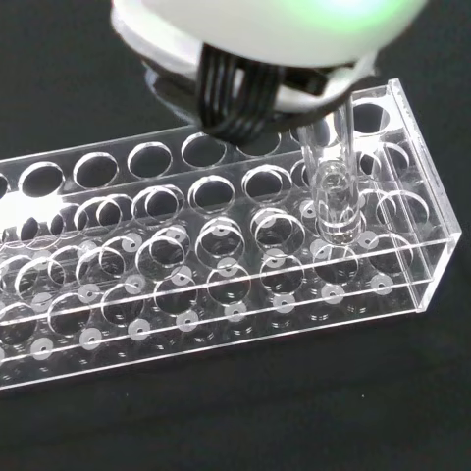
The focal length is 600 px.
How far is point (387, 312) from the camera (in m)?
0.29
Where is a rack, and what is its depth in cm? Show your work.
Position in the image: (199, 286)
Endpoints: (149, 134), (190, 351)
Apparent size = sqrt((190 - 149)^2 + (351 - 134)^2) = 221 px
Real size ≈ 10.5 cm
Depth = focal length * real size / apparent size = 600 * 10.5 / 221 = 28.5 cm
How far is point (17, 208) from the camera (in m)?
0.26
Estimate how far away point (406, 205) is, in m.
0.24
